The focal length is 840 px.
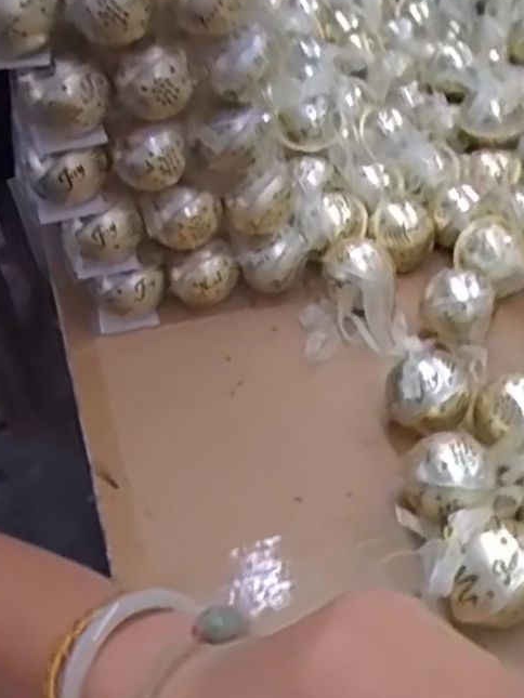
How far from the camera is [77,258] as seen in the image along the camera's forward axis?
592 mm

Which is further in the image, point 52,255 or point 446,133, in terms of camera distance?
point 446,133

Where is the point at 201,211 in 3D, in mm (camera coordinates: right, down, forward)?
(-42, -96, 582)

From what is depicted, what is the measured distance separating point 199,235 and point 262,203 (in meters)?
0.051

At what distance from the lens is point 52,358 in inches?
60.20

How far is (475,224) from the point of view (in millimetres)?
645

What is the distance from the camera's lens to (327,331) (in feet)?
2.062

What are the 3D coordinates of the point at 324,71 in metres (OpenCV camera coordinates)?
(0.061, -0.273, 0.806)

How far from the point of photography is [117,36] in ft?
1.519

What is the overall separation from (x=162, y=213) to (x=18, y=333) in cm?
96.8

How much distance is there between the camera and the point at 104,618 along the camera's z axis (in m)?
0.272

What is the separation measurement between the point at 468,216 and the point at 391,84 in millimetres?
209

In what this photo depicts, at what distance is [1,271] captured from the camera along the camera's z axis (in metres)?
1.383

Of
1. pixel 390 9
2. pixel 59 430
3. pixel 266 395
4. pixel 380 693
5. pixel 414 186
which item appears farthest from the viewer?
pixel 59 430

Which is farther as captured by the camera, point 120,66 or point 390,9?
point 390,9

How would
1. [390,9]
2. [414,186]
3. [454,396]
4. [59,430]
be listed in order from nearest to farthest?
[454,396] < [414,186] < [390,9] < [59,430]

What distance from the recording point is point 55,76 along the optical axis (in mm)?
481

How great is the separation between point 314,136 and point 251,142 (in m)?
0.159

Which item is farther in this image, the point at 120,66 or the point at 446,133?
the point at 446,133

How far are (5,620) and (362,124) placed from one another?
0.566 meters

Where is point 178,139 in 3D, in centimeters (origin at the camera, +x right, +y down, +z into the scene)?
(-5.5, -13.8, 54.1)

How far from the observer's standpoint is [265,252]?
62.9 cm

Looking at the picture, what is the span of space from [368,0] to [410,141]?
26.1 cm
